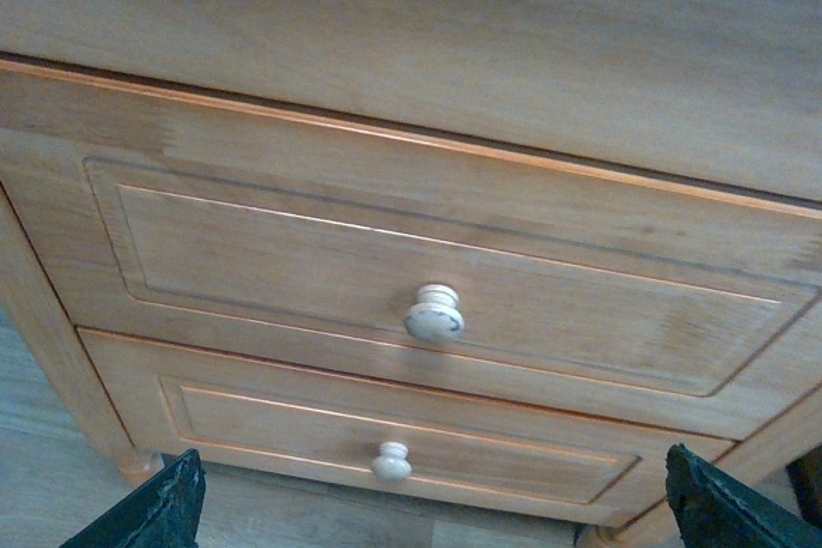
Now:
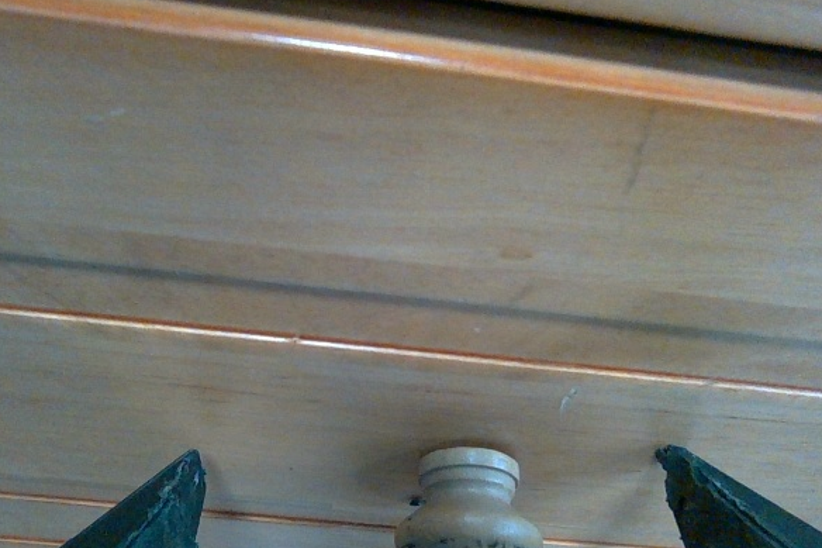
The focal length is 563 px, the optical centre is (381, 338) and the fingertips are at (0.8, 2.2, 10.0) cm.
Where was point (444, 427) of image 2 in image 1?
[426, 274]
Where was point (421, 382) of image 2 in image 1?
[417, 250]
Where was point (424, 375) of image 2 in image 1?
[418, 246]
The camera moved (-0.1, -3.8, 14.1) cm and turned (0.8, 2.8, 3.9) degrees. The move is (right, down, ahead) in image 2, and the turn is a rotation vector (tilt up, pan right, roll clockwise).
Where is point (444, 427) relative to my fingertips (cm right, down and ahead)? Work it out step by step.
In image 1: (426, 274)
Lens distortion: small
With the camera's turn undone = (426, 274) rotated by (-0.8, -2.8, -3.9) degrees = (394, 280)
Shift in y = 280 - 427 = -147 px
Pixels from centre = 280 - 338 = -58 px
Depth = (focal length * move down - pixels from centre * move ahead) / shift = (563 * (-3.8) - (-58) * 14.1) / (-147) = (-2139.4 - (-817.8)) / (-147) = -1321.6 / (-147) = 9.0 cm
Right of the camera = (x - centre x) * depth / focal length = (444 - 381) * 9.0 / 563 = 1.0 cm
Down from the camera = (y - centre y) * depth / focal length = (427 - 338) * 9.0 / 563 = 1.4 cm
From the fingertips = (right, down, depth) - fingertips = (1.0, 1.4, 9.0) - (0.8, 2.2, 10.0) = (0.2, -0.8, -1.0) cm
Between the fingers? maybe
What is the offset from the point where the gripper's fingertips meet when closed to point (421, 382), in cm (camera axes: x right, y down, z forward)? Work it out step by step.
In image 1: (417, 250)
Lens distortion: small
With the camera's turn undone = (417, 250) rotated by (-0.8, -2.8, -3.9) degrees = (384, 257)
Shift in y = 257 - 382 = -125 px
Pixels from centre = 257 - 338 = -81 px
Depth = (focal length * move down - pixels from centre * move ahead) / shift = (563 * (-3.8) - (-81) * 14.1) / (-125) = (-2139.4 - (-1142.1)) / (-125) = -997.3 / (-125) = 8.0 cm
Right of the camera = (x - centre x) * depth / focal length = (421 - 381) * 8.0 / 563 = 0.6 cm
Down from the camera = (y - centre y) * depth / focal length = (382 - 338) * 8.0 / 563 = 0.6 cm
From the fingertips = (right, down, depth) - fingertips = (0.6, 0.6, 8.0) - (0.8, 2.2, 10.0) = (-0.2, -1.6, -2.0) cm
Between the fingers? no
